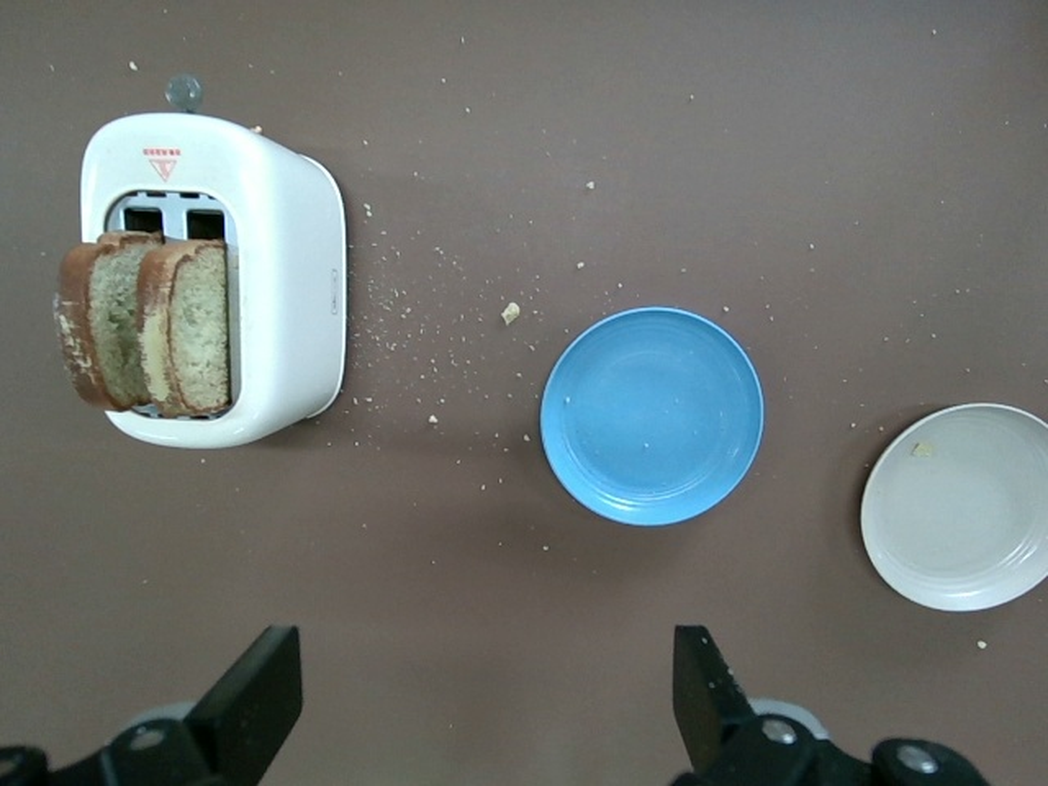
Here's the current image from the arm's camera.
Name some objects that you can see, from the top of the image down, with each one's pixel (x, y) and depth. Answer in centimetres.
- white toaster: [280, 216]; 42.6 cm
- bread slice: [182, 287]; 36.7 cm
- bread slice: [95, 300]; 35.9 cm
- blue plate: [652, 416]; 58.2 cm
- white plate: [955, 511]; 58.8 cm

